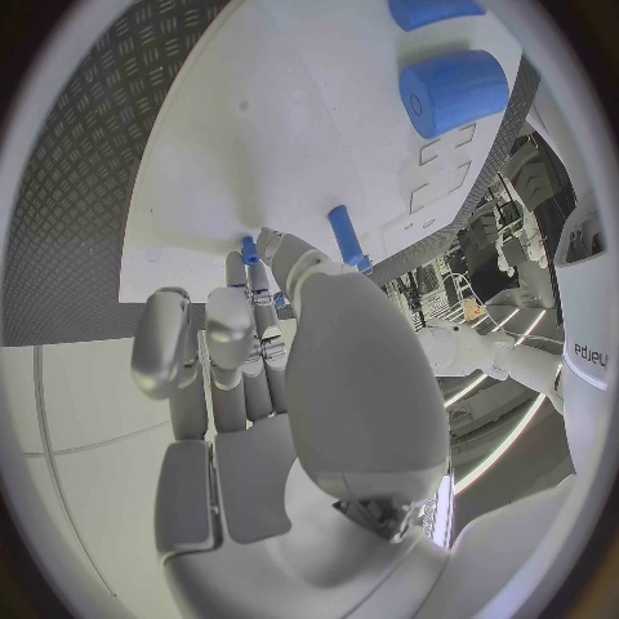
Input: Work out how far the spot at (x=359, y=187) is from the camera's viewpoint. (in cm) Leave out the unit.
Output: 12.8
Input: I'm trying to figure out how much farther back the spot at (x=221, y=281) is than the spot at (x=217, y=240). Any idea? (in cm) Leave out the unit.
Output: 6.1
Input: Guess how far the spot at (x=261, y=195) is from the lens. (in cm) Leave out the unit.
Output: 10.7
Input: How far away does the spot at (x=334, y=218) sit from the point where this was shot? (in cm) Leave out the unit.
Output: 13.1
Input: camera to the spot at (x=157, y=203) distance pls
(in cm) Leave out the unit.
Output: 7.5
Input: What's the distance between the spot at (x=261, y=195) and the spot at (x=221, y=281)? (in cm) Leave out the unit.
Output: 11.4
